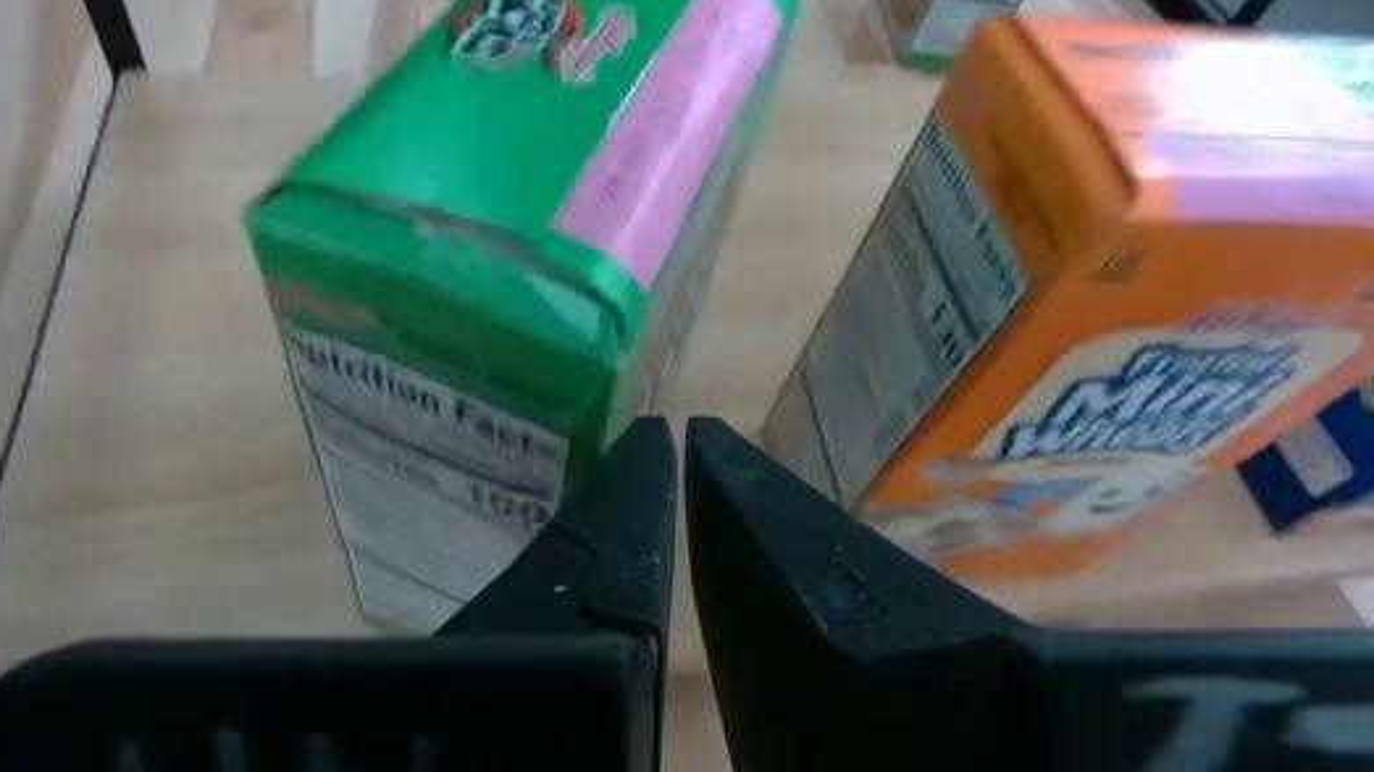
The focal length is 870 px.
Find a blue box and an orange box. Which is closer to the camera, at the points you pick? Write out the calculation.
Blue box: at (1362, 466), depth ≈ 19.8 cm
Orange box: at (1157, 253), depth ≈ 10.6 cm
Depths: 10.6 < 19.8
Answer: orange box
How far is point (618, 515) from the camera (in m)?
0.078
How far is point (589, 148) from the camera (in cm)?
8.9
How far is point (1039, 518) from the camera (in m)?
0.170
